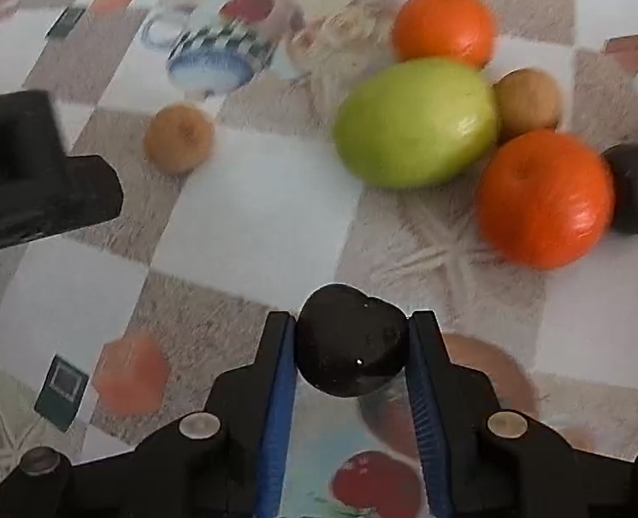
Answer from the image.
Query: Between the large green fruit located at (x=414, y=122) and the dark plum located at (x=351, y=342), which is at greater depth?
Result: The large green fruit
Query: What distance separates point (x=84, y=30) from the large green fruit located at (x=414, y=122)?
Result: 20.0 cm
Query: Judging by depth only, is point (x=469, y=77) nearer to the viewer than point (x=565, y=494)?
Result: Nope
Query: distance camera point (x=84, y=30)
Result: 24.0 cm
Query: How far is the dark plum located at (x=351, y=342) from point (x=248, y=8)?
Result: 16.9 cm
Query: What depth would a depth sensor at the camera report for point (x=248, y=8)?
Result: 21.4 cm
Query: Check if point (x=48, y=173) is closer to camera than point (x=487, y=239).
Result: Yep
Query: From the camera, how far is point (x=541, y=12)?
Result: 17.8 cm
